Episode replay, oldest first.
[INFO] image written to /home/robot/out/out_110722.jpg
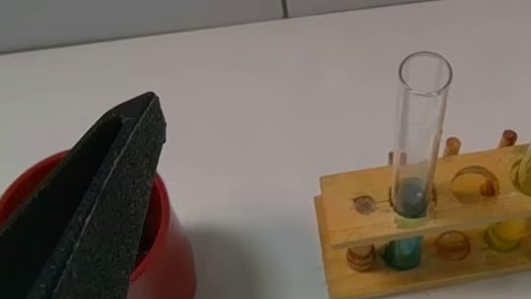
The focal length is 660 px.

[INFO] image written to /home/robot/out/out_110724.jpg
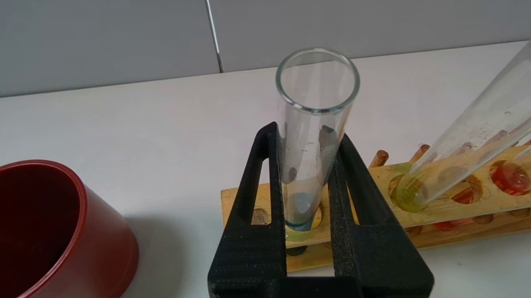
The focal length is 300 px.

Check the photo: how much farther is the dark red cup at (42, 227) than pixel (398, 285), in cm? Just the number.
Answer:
14.5
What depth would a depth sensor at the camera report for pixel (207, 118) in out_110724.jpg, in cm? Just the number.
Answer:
30.6
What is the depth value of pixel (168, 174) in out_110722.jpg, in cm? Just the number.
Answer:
42.9
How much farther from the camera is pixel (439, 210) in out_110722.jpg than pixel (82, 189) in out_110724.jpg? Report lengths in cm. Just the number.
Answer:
13.0
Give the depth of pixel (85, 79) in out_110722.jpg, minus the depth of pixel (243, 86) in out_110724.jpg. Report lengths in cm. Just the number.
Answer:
15.1
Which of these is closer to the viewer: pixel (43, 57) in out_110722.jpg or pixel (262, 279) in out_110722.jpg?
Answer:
pixel (262, 279) in out_110722.jpg
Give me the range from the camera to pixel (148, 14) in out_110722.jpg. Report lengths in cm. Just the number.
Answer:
47.5
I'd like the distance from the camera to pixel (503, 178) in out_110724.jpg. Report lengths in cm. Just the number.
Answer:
15.9
